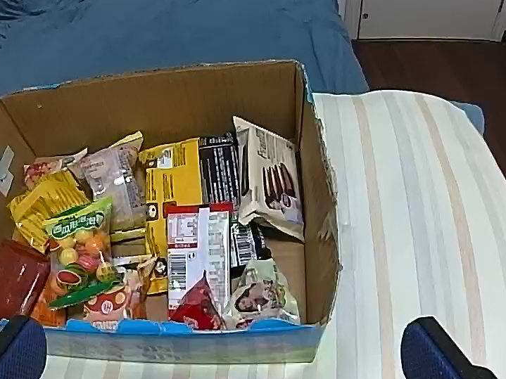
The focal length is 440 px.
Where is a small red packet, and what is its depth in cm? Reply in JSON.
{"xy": [199, 302], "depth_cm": 39.5}
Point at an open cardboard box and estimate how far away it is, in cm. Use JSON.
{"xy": [320, 176], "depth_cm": 37.4}
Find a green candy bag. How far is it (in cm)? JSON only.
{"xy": [79, 246], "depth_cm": 41.0}
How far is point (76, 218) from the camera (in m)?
0.420
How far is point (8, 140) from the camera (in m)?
0.504
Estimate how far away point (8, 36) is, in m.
1.486
